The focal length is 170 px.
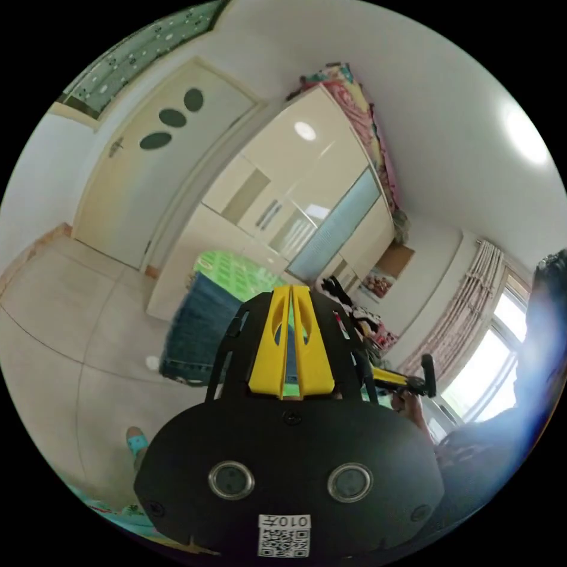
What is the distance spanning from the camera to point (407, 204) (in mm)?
2383

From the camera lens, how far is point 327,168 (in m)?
1.298

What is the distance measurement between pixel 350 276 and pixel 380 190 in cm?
129.4

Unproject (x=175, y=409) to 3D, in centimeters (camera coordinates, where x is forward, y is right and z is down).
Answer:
(71.1, -65.9, 75.2)

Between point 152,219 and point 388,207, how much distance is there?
2.944 metres

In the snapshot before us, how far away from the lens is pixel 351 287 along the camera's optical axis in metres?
2.562

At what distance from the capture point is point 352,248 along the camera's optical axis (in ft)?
6.789

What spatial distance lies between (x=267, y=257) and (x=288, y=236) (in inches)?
10.72

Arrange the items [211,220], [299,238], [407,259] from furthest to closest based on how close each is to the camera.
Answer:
[407,259]
[299,238]
[211,220]

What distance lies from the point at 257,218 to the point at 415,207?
9.529ft

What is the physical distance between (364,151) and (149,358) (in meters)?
2.659

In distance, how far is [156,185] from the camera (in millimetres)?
1211

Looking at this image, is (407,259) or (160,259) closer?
(160,259)

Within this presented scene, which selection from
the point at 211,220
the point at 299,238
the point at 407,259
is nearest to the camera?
the point at 211,220

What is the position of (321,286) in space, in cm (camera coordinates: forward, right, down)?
(194.4, 44.2, 3.5)

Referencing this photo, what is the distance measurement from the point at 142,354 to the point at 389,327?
10.050 feet

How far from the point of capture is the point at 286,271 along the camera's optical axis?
1727 millimetres

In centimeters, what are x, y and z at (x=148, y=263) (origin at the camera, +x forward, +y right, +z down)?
(149.9, -149.0, -22.9)

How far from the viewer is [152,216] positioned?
1341 millimetres

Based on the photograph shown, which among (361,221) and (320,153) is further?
(361,221)

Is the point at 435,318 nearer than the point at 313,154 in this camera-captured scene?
No

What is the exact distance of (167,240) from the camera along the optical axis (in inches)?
56.88

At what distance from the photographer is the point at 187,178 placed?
1.336m
